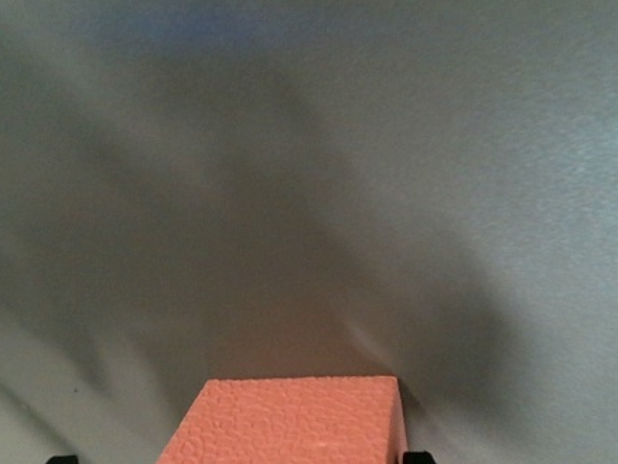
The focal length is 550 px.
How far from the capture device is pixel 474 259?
138 millimetres

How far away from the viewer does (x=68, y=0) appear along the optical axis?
0.140 meters

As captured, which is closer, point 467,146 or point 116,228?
point 467,146

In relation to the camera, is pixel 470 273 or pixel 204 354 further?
pixel 204 354

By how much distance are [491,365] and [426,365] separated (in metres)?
0.017

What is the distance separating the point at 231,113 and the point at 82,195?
0.173ft

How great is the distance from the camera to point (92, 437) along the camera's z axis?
0.187 metres

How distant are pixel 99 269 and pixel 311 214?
0.069m

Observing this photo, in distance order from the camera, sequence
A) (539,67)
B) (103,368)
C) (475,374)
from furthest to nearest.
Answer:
(103,368)
(475,374)
(539,67)

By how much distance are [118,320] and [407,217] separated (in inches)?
3.75

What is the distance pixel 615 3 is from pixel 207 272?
0.376 feet

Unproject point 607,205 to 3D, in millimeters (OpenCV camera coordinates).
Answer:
(68, -6, 128)

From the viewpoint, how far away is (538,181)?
130mm

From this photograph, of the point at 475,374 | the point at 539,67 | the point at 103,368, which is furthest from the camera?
the point at 103,368

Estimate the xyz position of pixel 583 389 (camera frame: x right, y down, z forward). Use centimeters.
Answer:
(7.1, 4.1, 14.3)

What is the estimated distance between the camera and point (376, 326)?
15.0cm

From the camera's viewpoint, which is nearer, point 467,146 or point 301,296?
point 467,146

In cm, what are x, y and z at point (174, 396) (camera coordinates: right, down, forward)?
(-4.4, 5.4, 17.3)

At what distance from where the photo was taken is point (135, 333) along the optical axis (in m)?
0.168

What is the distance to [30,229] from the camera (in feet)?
0.539

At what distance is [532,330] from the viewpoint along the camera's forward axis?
141mm

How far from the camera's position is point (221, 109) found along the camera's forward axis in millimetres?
140

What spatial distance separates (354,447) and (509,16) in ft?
0.338
